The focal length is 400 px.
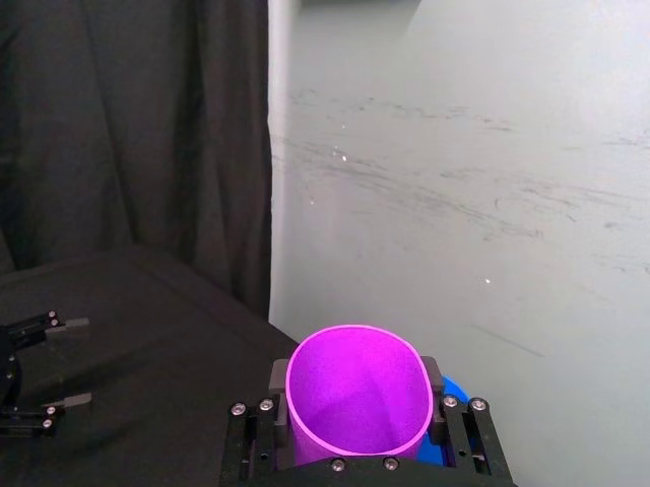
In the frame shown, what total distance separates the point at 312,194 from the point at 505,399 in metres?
0.540

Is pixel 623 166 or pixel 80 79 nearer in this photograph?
pixel 623 166

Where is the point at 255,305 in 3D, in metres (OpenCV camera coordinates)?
(-0.173, 0.156, 1.011)

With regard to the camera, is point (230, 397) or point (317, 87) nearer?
point (230, 397)

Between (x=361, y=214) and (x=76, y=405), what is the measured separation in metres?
0.581

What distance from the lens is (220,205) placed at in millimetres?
886

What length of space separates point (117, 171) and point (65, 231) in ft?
0.468

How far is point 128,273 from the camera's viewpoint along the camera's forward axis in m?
0.696

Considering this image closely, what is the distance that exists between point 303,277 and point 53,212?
528 millimetres

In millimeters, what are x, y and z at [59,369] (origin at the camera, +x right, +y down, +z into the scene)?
(-317, 151, 475)

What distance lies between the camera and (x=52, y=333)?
0.354m

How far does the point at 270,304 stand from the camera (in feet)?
3.680

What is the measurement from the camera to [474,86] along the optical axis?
22.62 inches

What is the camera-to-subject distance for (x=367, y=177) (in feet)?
2.483

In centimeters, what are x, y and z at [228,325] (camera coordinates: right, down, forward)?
(-13.8, 11.7, 57.6)

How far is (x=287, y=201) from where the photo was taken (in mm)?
940

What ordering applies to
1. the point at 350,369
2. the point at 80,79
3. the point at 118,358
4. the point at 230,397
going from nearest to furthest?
1. the point at 350,369
2. the point at 230,397
3. the point at 118,358
4. the point at 80,79

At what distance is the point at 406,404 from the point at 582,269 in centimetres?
49.8

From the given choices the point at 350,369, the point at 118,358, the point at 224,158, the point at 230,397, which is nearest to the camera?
the point at 350,369

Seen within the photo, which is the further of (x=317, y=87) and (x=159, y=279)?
(x=317, y=87)

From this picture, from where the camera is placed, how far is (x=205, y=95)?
0.781 metres

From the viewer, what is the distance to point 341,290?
2.942 feet

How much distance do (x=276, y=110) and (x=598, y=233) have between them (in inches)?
25.23
